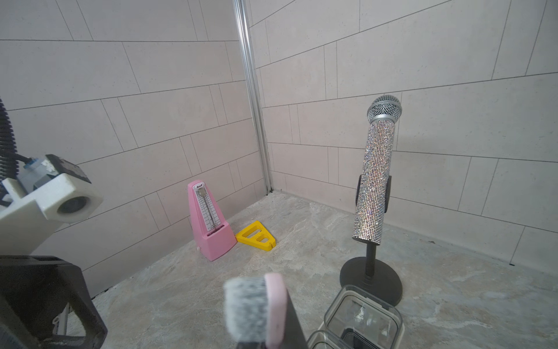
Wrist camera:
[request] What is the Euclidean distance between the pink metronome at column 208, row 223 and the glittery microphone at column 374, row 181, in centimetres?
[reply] 42.4 centimeters
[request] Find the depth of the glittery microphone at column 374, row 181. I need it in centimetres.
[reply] 29.0 centimeters
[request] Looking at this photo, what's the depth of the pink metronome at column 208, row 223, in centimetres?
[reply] 54.0 centimeters
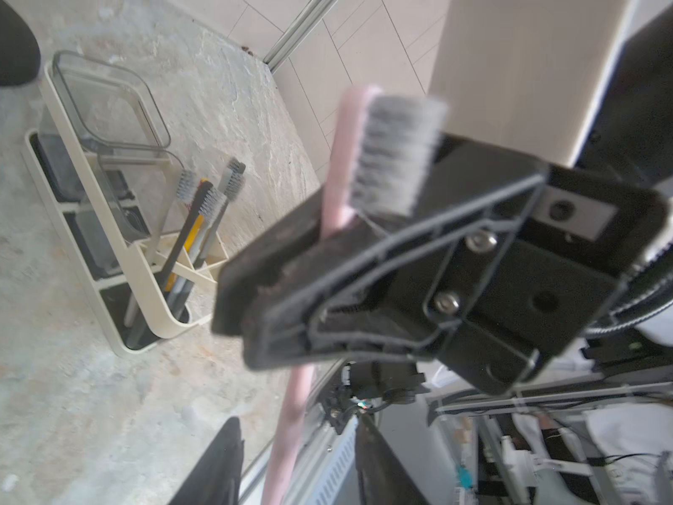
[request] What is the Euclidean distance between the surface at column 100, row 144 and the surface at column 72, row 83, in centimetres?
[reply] 6.4 centimeters
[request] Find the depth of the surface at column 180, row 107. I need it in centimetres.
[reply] 43.3 centimeters
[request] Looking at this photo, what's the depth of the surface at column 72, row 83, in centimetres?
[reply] 21.2 centimeters
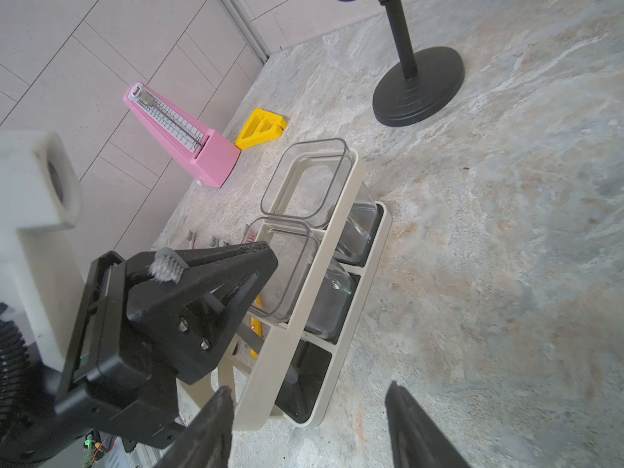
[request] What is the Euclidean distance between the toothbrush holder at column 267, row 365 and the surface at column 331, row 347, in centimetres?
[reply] 8.6 centimeters
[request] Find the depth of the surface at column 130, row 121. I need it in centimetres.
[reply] 61.4 centimeters
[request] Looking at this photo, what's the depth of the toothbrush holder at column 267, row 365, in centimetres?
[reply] 17.8 centimeters
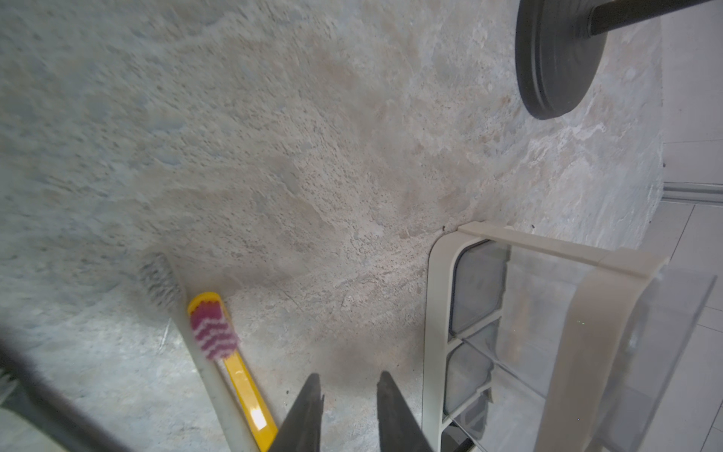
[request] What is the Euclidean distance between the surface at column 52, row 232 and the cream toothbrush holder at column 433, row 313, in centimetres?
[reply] 19.2 centimeters
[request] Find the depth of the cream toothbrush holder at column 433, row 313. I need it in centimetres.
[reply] 18.2 centimeters
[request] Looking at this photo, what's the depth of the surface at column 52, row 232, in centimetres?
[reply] 7.7 centimeters
